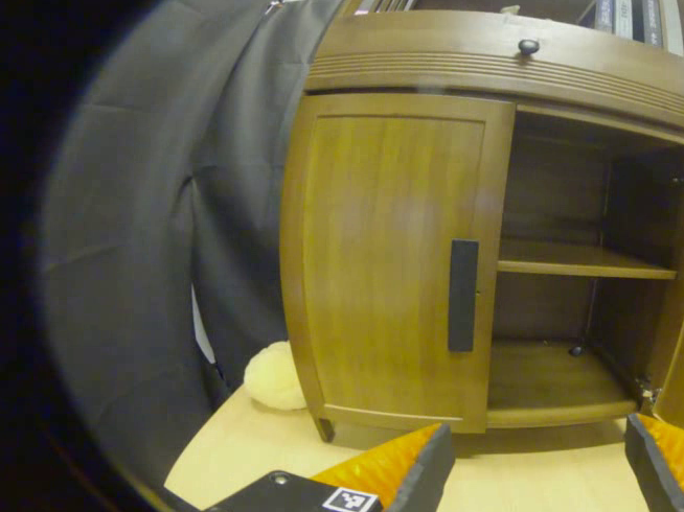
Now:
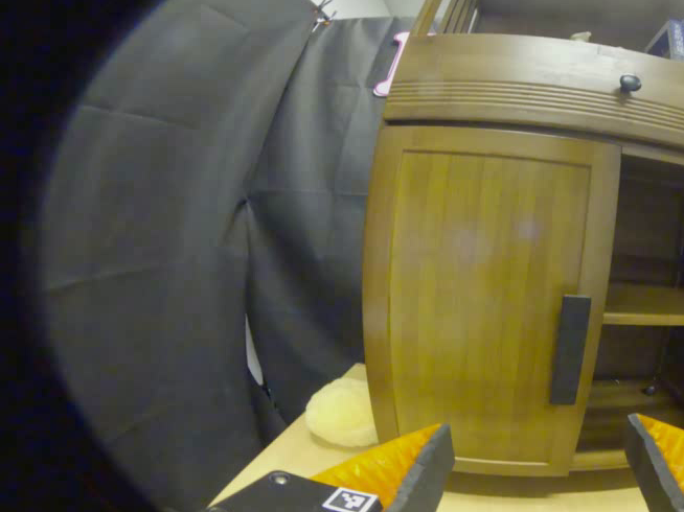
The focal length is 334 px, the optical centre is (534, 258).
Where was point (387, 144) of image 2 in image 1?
[304, 112]
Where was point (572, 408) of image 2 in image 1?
[473, 357]
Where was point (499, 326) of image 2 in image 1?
[399, 275]
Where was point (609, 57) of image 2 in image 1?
[515, 25]
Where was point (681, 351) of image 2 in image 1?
[603, 312]
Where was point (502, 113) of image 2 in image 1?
[406, 78]
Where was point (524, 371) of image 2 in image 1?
[426, 319]
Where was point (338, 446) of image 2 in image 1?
[275, 410]
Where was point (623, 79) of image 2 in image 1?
[523, 43]
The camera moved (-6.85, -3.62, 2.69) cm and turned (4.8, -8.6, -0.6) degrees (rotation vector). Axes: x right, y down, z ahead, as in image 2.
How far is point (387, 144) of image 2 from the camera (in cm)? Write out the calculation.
In image 1: (304, 112)
Lens distortion: too large to triangulate
Depth: about 34.9 cm
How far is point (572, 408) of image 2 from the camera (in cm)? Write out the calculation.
In image 1: (473, 357)
Lens distortion: too large to triangulate
Depth: about 42.1 cm
